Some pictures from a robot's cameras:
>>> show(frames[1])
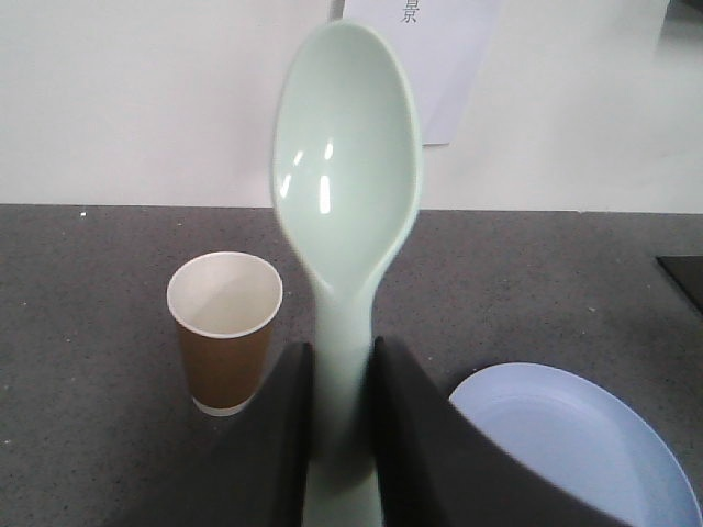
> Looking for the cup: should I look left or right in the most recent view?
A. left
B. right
A
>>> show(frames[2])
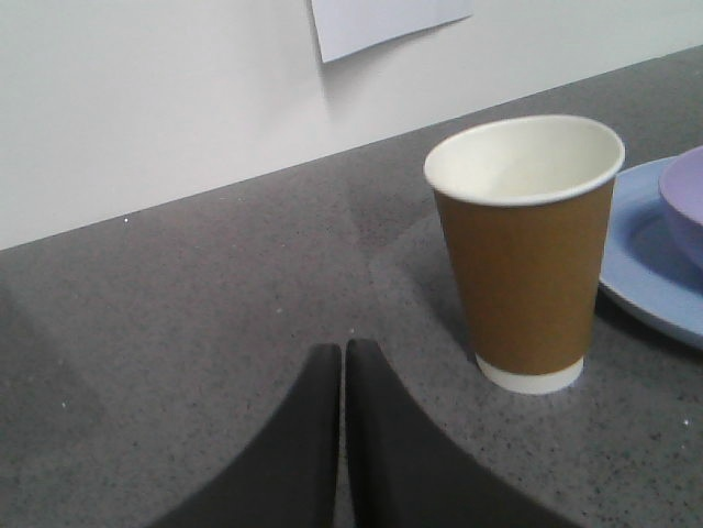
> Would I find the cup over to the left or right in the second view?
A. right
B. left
A
